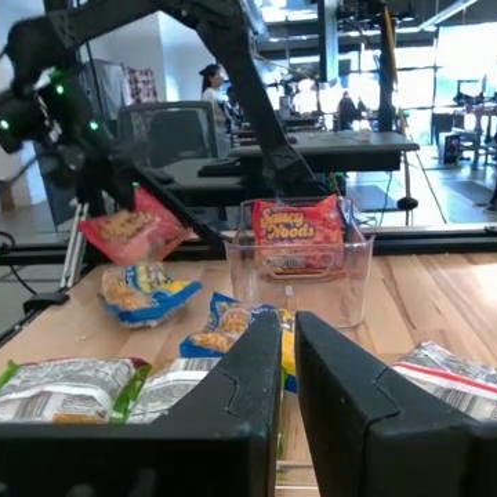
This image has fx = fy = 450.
Measured at the fingertips, my distance to the orange-red Spicy Chicken noodle packet at <301, 229> is 43.2 cm.
Measured at the fingertips, my distance to the blue-and-yellow noodle packet at <231, 312> is 36.4 cm.
